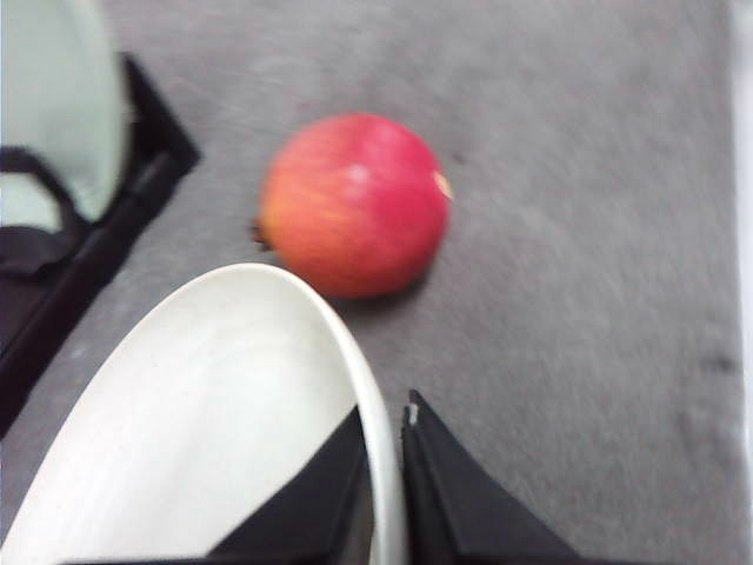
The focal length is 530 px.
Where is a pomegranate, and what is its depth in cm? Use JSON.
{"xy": [354, 204], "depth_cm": 19.6}
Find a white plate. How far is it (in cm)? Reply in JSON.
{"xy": [201, 437], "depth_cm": 20.7}
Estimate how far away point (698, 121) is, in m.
0.26
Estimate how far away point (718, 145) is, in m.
0.25
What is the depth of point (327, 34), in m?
0.42
